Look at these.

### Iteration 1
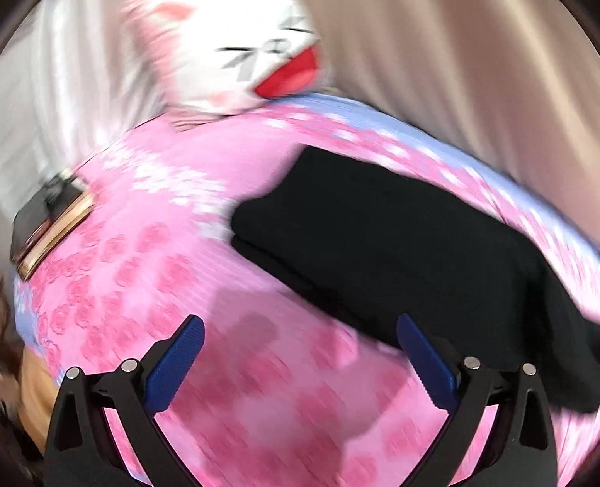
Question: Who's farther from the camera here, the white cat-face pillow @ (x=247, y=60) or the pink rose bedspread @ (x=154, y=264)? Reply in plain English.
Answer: The white cat-face pillow, by depth.

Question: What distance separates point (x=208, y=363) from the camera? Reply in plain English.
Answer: It's about 0.138 m away.


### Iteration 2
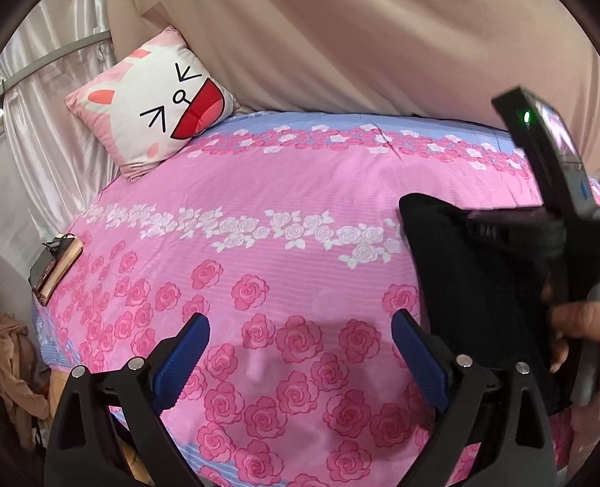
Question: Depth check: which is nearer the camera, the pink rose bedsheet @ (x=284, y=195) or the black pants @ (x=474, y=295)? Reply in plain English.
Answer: That would be the black pants.

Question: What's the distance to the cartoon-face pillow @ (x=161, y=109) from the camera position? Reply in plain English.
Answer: Roughly 0.417 m.

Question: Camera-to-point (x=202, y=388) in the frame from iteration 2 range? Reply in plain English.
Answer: That's 0.151 m.

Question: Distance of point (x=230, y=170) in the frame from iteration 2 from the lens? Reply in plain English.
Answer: Approximately 0.387 m.

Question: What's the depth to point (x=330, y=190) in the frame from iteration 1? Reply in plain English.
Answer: I'd estimate 0.211 m.

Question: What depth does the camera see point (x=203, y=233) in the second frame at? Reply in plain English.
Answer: Looks like 0.281 m.

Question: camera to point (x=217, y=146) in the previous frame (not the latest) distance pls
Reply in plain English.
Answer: Around 0.316 m.

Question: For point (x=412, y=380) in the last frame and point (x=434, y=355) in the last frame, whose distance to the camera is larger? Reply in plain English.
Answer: Point (x=412, y=380) in the last frame lies farther out.

